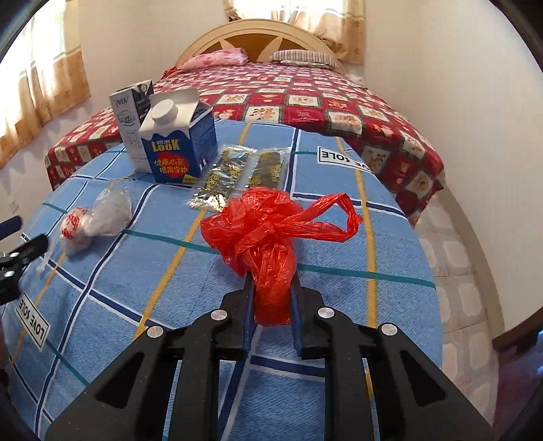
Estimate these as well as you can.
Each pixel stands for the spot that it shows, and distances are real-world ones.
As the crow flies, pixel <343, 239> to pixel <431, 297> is 4.2 inches.
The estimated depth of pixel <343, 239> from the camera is 4.5 inches.
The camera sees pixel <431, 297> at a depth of 4.9 inches.
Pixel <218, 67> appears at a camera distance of 57.8 inches.
